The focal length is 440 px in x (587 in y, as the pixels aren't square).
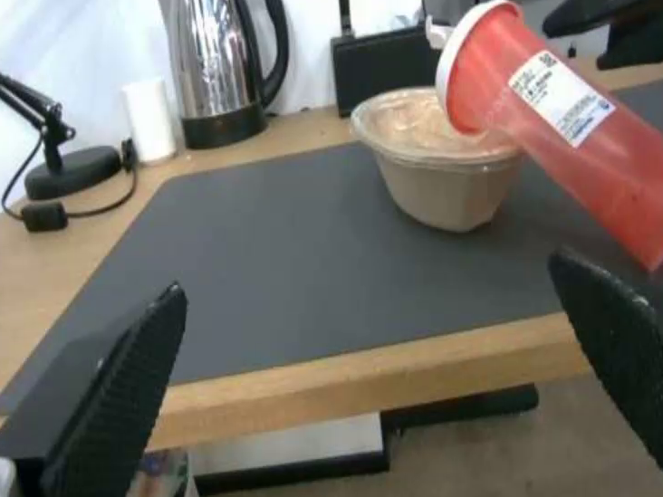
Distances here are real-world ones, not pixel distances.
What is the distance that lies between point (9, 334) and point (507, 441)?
127.3cm

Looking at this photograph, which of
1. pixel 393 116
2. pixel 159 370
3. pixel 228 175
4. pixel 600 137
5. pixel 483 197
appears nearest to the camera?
pixel 159 370

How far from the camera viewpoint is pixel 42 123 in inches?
26.36

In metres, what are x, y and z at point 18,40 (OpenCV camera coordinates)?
(-0.581, -0.291, 0.811)

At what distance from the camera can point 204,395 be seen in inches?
9.98

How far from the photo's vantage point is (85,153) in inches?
28.67

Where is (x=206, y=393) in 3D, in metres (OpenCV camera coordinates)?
(-0.070, 0.062, 0.253)

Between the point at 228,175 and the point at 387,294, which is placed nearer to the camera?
the point at 387,294

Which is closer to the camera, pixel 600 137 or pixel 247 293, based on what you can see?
pixel 600 137

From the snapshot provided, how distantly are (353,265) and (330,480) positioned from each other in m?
1.044

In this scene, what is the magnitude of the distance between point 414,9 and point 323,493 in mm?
968

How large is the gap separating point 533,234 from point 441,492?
0.997m

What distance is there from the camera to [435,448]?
130.9 cm

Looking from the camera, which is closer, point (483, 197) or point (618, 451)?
point (483, 197)

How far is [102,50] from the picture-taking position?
2.705 feet

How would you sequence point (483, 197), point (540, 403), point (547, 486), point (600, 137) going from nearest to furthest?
point (600, 137) → point (483, 197) → point (547, 486) → point (540, 403)

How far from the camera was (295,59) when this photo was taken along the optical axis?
0.851 metres

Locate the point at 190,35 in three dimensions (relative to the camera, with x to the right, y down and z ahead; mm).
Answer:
(-221, -253, 695)

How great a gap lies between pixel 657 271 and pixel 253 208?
0.359m

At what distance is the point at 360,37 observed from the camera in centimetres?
75.5

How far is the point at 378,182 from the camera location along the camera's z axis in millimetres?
490

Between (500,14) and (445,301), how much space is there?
0.563 feet

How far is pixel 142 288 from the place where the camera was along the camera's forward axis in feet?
1.226
